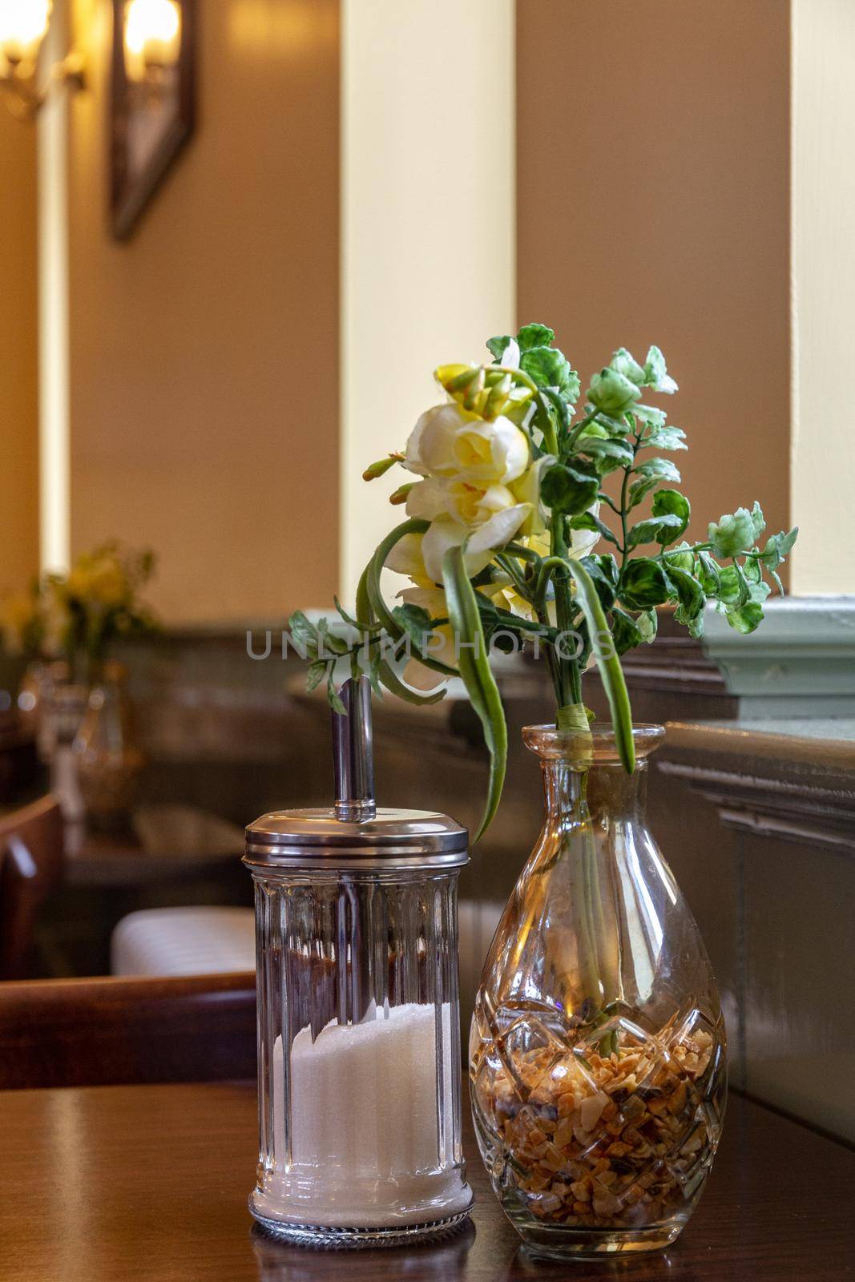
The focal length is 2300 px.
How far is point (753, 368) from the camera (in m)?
1.08
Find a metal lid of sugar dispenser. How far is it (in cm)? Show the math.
Location: (354, 816)
Opposite edges: (252, 824), (464, 828)
Apparent span = sqrt((464 - 252)^2 + (828 - 824)^2) = 212 px
Real span: about 7.4 cm
Distance = focal length * real span / apparent span = 2300 * 7.4 / 212 = 80.3 cm
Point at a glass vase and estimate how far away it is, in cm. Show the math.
Location: (596, 1021)
Opposite edges: (592, 728), (600, 1255)
Apparent span = sqrt((600 - 592)^2 + (1255 - 728)^2) = 527 px
Real span: about 17.4 cm
Distance = focal length * real span / apparent span = 2300 * 17.4 / 527 = 75.9 cm
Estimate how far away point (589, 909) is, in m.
0.76
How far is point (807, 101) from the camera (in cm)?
104.7
